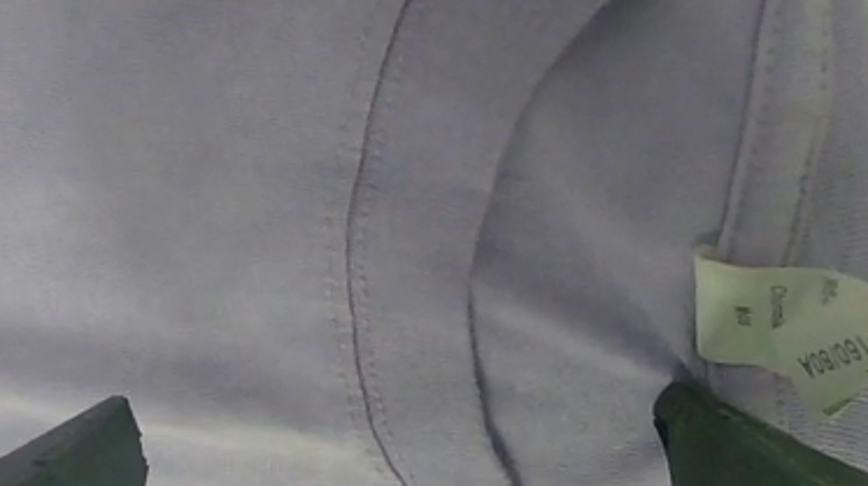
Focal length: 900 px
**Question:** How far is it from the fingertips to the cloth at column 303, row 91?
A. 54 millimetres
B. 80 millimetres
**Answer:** A.

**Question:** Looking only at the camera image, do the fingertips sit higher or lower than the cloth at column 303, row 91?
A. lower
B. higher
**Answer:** A.

